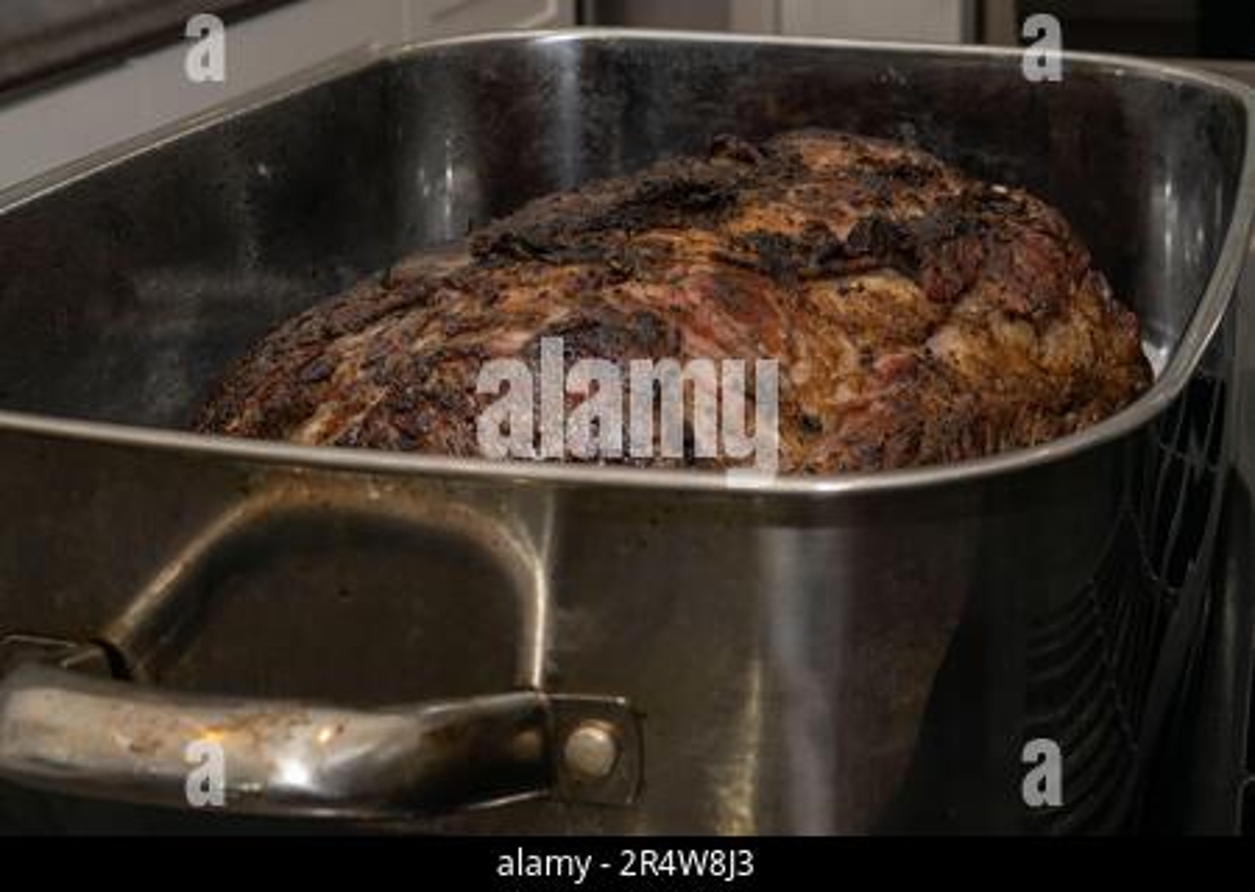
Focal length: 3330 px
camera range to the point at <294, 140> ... 101.7 cm
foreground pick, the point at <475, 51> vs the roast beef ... the roast beef
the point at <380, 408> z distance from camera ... 83.3 cm
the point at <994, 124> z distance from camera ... 106.8 cm
